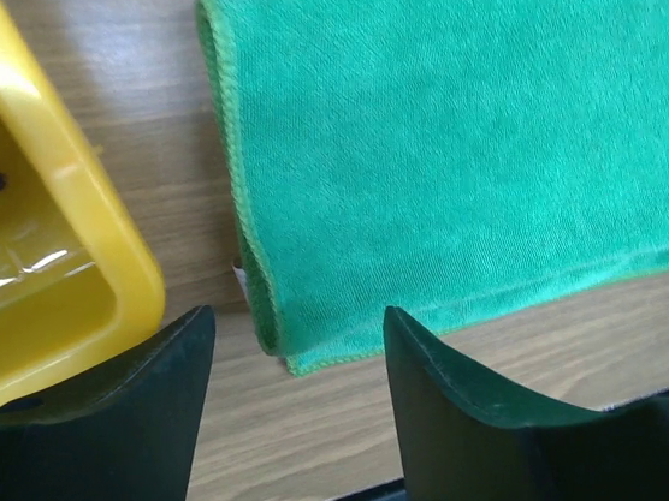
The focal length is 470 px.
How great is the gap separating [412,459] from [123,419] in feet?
0.214

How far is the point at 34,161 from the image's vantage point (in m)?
0.102

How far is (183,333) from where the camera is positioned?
0.116 m

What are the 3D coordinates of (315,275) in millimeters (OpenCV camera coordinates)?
(-7, 10, 180)

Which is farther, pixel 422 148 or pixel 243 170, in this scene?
pixel 422 148

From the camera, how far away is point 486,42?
178 millimetres

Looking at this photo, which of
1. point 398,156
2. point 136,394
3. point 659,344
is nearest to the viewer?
point 136,394

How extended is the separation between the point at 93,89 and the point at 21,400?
117 millimetres

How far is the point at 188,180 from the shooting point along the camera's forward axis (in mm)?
173

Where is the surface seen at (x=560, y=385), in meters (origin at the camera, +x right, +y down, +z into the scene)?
(0.127, 0.076, 0.267)

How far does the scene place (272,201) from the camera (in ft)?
0.555

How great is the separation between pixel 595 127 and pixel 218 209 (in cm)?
16.3

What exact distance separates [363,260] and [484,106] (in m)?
0.076

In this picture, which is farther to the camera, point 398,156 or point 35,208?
point 398,156

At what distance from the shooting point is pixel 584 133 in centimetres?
20.5

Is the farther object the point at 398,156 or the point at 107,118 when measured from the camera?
the point at 398,156

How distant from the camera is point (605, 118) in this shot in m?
0.206

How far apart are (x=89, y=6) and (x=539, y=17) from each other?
6.33 inches

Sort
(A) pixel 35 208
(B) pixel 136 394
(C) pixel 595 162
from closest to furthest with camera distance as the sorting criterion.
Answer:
(B) pixel 136 394
(A) pixel 35 208
(C) pixel 595 162

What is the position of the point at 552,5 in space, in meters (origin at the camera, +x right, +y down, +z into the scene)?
(0.083, -0.094, 0.182)

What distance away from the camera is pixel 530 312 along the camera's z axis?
24.5cm

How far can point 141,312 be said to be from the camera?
0.386ft

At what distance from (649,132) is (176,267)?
214 mm
